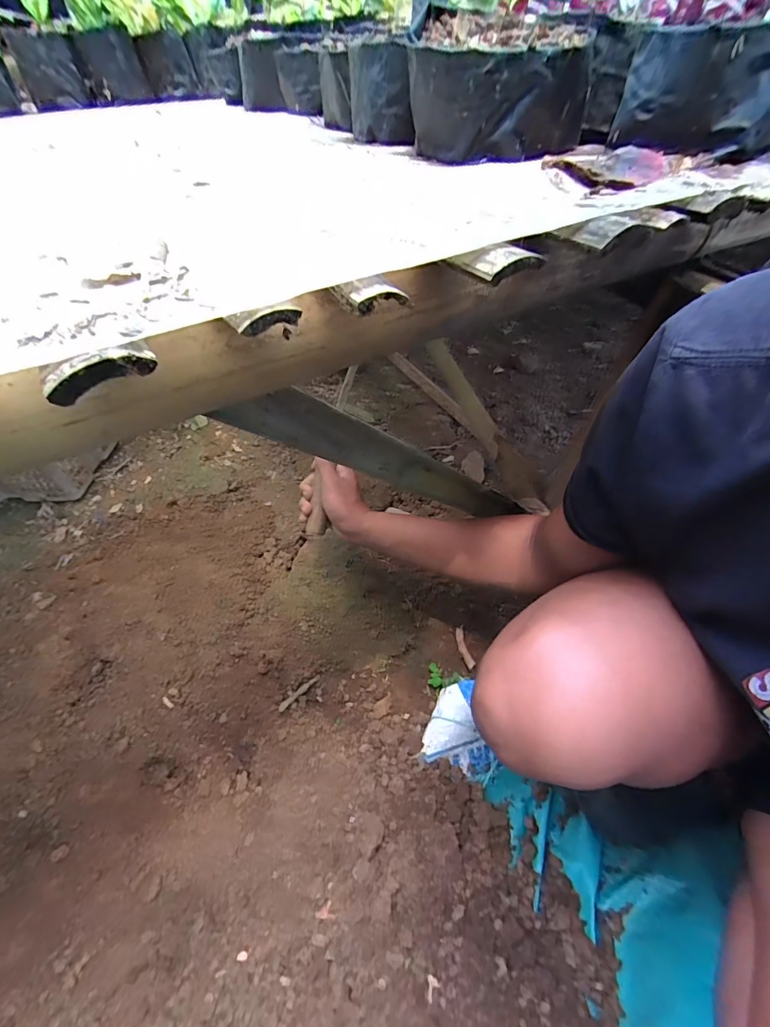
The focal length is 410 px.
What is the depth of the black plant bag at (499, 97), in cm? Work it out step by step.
Edge pixels: (410, 104), (585, 106)
Real size ≈ 14.3 cm
Size in pixels = √((585 - 410)² + (106 - 104)²) = 175 px
Distance from the camera = focal length × real size / size in pixels = 410 × 14.3 / 175 = 33.5 cm
